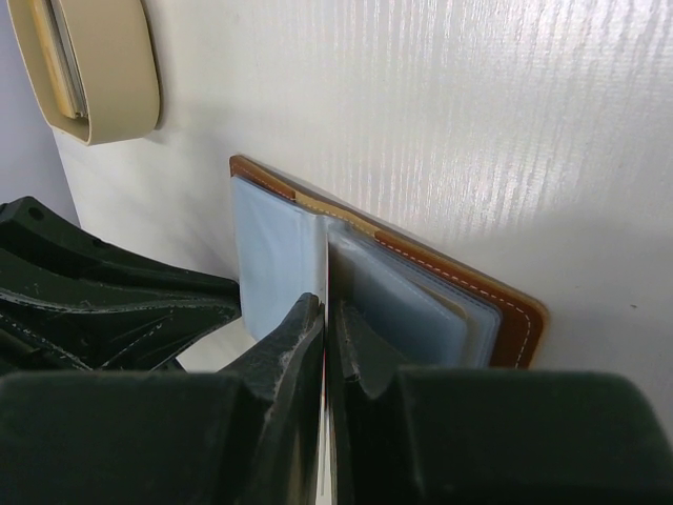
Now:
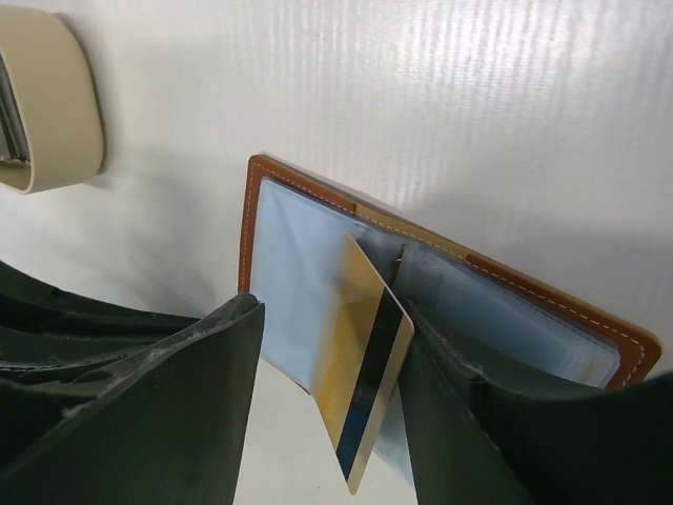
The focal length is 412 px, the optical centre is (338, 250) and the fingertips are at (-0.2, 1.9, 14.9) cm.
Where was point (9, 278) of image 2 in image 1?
[53, 224]
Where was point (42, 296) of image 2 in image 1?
[83, 244]
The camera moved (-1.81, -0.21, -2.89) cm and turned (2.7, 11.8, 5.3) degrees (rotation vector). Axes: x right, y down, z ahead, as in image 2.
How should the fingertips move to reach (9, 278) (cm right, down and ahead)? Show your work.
Match in image 1: (53, 224)
Lens distortion: small
Without the rotation = (53, 224) rotated by (-2.7, -11.8, -5.3) degrees = (-96, 276)
Parallax in x = -96 - 9 = -105 px
Pixels from centre = -96 - 338 = -434 px
Depth = (focal length × move right - pixels from centre × move ahead) / parallax = (412 × (-1.81) - (-434) × (-2.89)) / (-105) = (-745.72 - 1254.26) / (-105) = -1999.98 / (-105) = 19.0 cm
Right of the camera ≈ -15.6 cm
Down from the camera ≈ 1.3 cm
From the fingertips = (right, down, depth) - fingertips = (-15.6, 1.3, 19.0) - (-0.2, 1.9, 14.9) = (-15.4, -0.6, 4.1) cm
Between the fingers? no
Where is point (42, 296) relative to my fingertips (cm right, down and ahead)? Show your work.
Match in image 1: (83, 244)
Lens distortion: small
Without the rotation = (83, 244) rotated by (-2.7, -11.8, -5.3) degrees = (-53, 296)
Parallax in x = -53 - 42 = -95 px
Pixels from centre = -53 - 338 = -391 px
Depth = (focal length × move right - pixels from centre × move ahead) / parallax = (412 × (-1.81) - (-391) × (-2.89)) / (-95) = (-745.72 - 1129.99) / (-95) = -1875.71 / (-95) = 19.7 cm
Right of the camera ≈ -14.5 cm
Down from the camera ≈ 2.3 cm
From the fingertips = (right, down, depth) - fingertips = (-14.5, 2.3, 19.7) - (-0.2, 1.9, 14.9) = (-14.3, 0.4, 4.8) cm
Between the fingers? no
